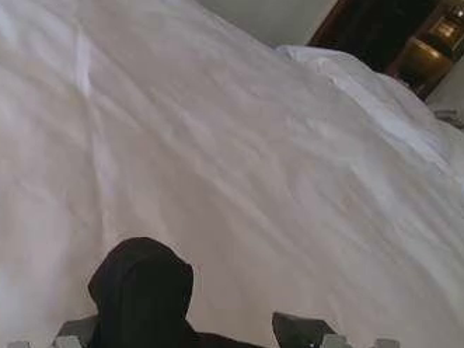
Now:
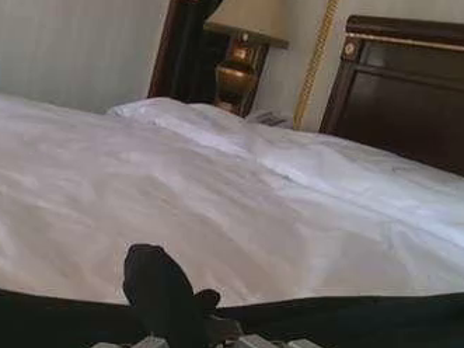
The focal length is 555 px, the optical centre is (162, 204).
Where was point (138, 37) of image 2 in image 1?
out of view
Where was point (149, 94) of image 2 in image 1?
[312, 40]
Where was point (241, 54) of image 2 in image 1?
[447, 31]
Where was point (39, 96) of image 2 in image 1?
[198, 2]
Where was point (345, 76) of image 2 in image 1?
out of view
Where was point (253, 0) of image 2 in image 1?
out of view
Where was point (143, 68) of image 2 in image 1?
[317, 8]
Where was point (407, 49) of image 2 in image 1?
out of view
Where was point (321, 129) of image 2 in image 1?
out of view
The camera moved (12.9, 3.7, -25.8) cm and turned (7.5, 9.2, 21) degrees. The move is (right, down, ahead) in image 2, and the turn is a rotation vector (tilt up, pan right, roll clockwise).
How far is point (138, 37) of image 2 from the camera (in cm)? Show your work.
Match in image 1: out of view, so can't triangulate
Depth ≈ 385.8 cm
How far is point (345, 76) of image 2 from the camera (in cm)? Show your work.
Match in image 1: out of view, so can't triangulate
Depth ≈ 241.3 cm
